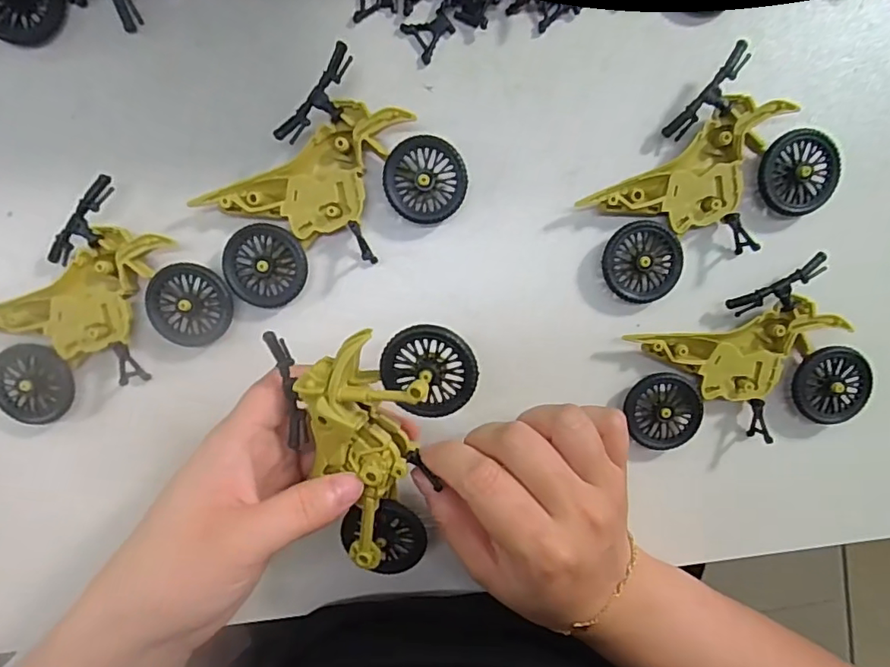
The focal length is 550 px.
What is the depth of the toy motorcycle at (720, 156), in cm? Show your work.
Endpoints: (604, 279), (798, 108)
Real size ≈ 12.2 cm
Size in the image = sqrt((798 - 604)^2 + (279 - 108)^2) = 259 px
Distance from the camera = focal length * real size / size in the image = 550 * 12.2 / 259 = 25.9 cm
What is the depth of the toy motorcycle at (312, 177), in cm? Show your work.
Endpoints: (413, 114), (239, 297)
Real size ≈ 11.4 cm
Size in the image = sqrt((413 - 239)^2 + (297 - 114)^2) = 253 px
Distance from the camera = focal length * real size / size in the image = 550 * 11.4 / 253 = 24.8 cm
